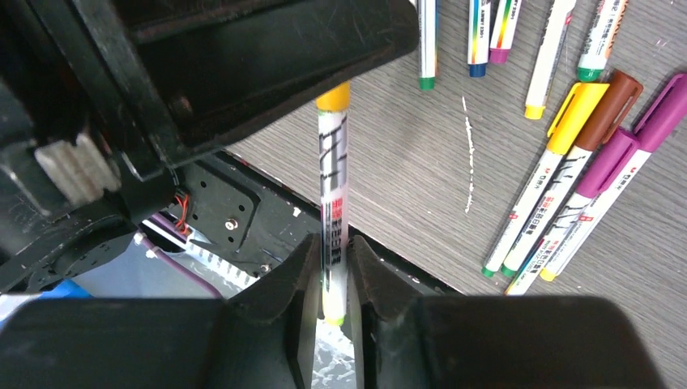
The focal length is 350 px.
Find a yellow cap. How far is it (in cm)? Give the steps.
Location: (585, 95)
Opposite edges: (562, 107), (585, 121)
Span in the image = √((585 − 562)² + (121 − 107)²) = 27 px
Real span ≈ 1.4 cm
Distance from the camera = focal length × real span / span in the image = 350 × 1.4 / 27 = 18.1 cm
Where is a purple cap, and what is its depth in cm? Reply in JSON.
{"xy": [666, 113], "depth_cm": 17.5}
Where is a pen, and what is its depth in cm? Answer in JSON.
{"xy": [332, 103], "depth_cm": 11.0}
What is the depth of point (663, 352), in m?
0.243
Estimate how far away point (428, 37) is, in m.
0.196
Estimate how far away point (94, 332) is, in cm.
3.3
